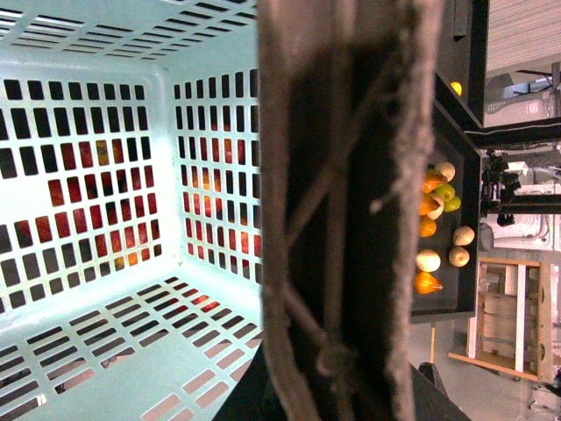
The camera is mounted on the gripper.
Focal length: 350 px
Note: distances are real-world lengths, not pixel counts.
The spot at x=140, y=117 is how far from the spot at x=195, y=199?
Around 9.4 cm, point to point.
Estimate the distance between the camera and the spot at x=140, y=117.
Approximately 33.5 cm.
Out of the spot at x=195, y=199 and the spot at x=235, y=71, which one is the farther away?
The spot at x=195, y=199 is deeper.
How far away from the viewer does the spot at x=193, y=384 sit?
The spot at x=193, y=384 sits about 25.3 cm away.
